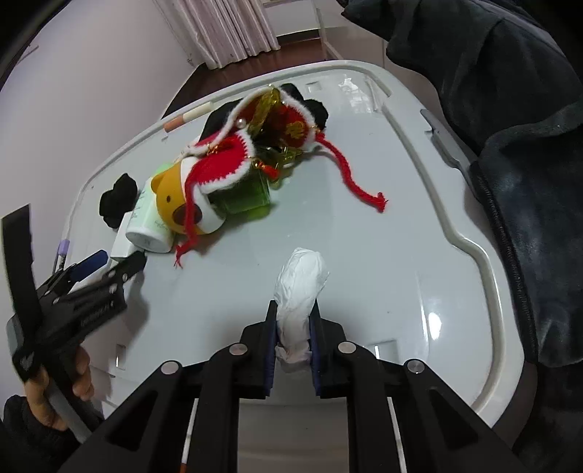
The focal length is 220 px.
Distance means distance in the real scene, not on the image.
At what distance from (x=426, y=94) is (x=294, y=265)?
0.897 feet

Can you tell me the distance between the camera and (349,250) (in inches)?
5.47

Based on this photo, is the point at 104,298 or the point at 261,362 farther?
the point at 104,298

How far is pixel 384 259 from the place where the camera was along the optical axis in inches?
5.15

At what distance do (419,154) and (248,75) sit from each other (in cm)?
148.0

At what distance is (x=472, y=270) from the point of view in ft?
0.366

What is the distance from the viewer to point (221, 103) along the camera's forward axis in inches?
9.92

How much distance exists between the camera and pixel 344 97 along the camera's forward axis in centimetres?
20.0

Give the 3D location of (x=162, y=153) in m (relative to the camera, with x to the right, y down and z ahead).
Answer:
(-0.180, -0.136, 0.247)

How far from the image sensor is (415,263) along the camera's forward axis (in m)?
0.125

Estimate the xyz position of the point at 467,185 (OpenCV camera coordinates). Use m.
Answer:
(0.128, -0.049, 0.123)

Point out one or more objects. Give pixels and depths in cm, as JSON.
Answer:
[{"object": "tabletop", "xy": [418, 233], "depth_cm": 13.1}, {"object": "crumpled white tissue", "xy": [300, 287], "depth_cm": 10.7}]

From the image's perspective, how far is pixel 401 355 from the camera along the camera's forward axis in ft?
0.352

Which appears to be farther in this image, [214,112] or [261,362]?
[214,112]

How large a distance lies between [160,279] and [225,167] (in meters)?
0.116

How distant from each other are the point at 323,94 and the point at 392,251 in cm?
19.9

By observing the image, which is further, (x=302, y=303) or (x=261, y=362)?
(x=302, y=303)

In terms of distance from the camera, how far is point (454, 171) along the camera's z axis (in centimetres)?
13.0
